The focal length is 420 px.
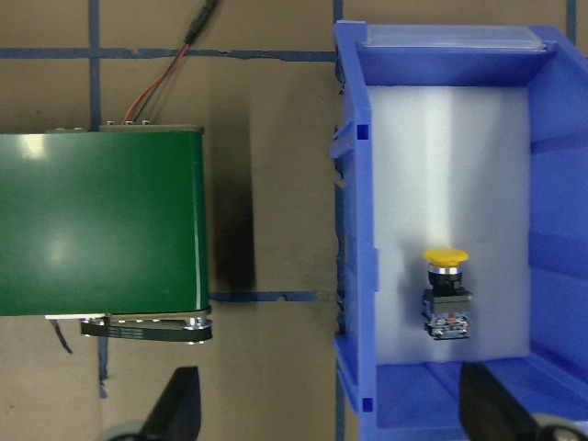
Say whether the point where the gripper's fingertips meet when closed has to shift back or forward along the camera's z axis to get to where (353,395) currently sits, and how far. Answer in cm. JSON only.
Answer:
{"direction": "forward", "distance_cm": 16.0}

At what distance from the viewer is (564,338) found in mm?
363

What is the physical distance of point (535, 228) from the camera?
1.303 feet

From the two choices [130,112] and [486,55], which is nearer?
[486,55]

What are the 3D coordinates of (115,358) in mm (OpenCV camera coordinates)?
(-185, 141, 425)

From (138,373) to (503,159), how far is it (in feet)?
1.361

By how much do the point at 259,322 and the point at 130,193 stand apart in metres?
0.178

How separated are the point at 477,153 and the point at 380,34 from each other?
0.468ft

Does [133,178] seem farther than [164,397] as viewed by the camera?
Yes

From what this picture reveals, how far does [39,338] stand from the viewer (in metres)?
0.421

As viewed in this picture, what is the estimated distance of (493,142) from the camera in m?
0.401

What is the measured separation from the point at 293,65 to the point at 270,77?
0.083ft

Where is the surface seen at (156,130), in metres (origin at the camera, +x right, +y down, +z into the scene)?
(-0.118, -0.072, 0.350)

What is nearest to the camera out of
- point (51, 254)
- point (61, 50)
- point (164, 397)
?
point (164, 397)

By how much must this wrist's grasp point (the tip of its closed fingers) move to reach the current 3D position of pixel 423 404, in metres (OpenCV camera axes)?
(0.087, 0.088, 0.177)

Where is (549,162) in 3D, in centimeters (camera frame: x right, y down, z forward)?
(22.2, -4.9, 37.5)

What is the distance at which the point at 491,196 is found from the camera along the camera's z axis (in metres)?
0.403

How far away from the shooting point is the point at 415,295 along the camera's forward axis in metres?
0.404

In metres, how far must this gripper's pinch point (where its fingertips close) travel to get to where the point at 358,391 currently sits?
0.157

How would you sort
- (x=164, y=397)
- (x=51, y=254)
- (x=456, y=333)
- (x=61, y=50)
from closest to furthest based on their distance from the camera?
(x=164, y=397) → (x=51, y=254) → (x=456, y=333) → (x=61, y=50)

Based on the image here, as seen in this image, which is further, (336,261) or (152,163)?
(336,261)

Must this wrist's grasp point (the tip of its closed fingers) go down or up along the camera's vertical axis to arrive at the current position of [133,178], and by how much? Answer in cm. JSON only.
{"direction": "up", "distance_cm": 9.2}

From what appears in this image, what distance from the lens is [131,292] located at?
35.4 cm

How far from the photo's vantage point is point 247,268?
424mm

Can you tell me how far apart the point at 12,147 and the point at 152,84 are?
134mm

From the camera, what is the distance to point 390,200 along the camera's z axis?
1.309ft

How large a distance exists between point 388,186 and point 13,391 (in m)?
0.423
